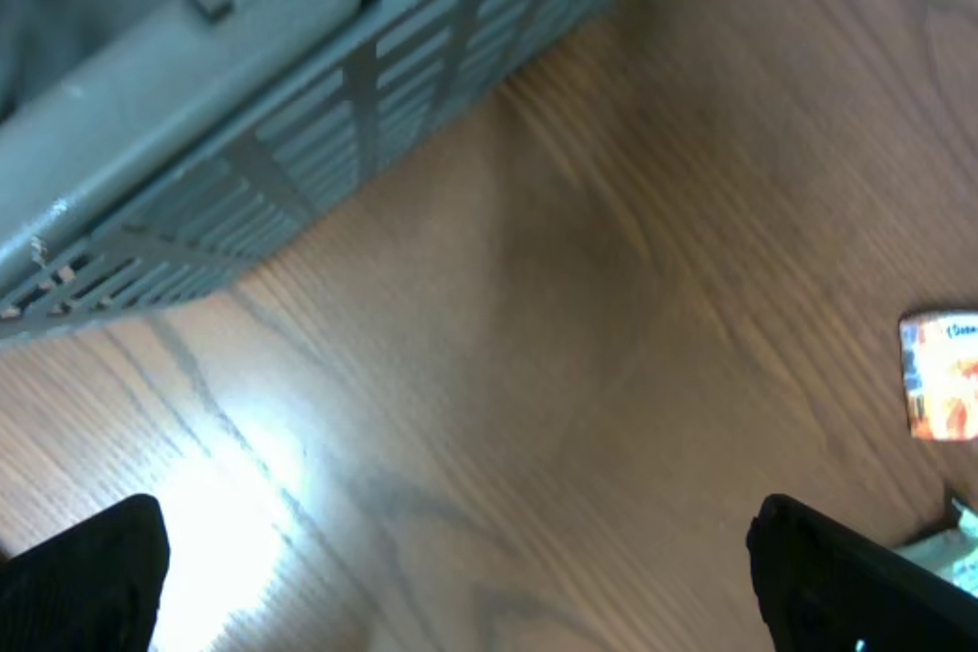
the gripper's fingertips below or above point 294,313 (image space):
Below.
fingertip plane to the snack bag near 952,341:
24.2 centimeters.
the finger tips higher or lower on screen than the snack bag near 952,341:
Lower.
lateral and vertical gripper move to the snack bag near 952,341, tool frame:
29.6 centimeters right, 9.6 centimeters down.
